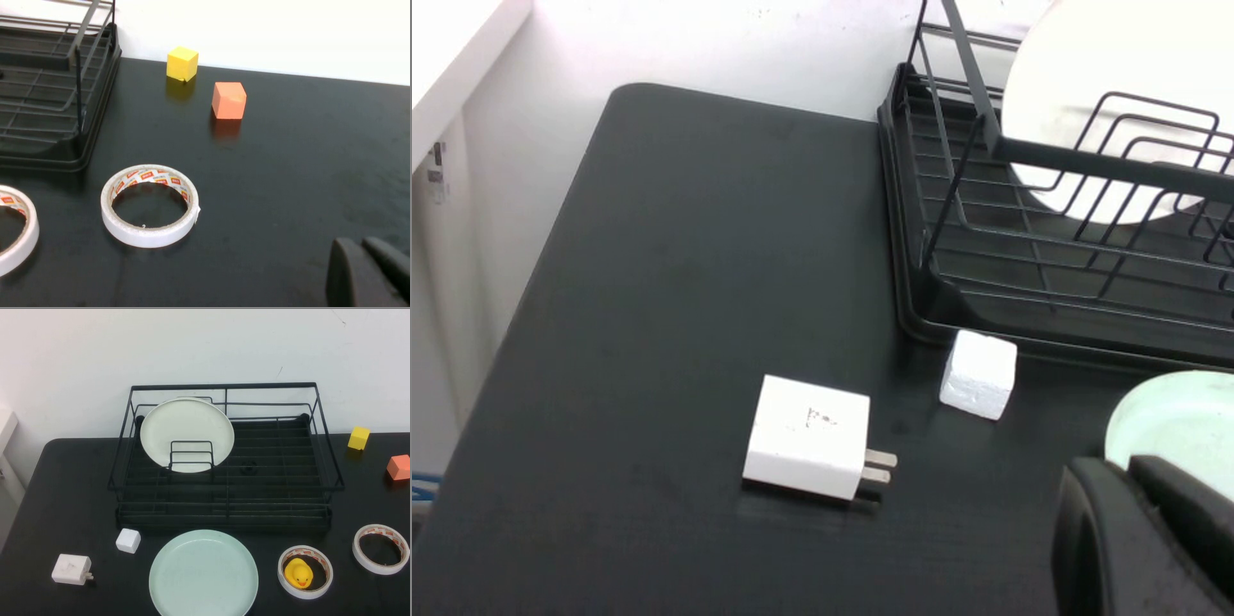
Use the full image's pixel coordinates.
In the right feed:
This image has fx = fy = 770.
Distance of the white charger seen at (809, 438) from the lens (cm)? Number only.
35.8
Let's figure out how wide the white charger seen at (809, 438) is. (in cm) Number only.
5.0
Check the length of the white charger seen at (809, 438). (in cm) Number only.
7.1
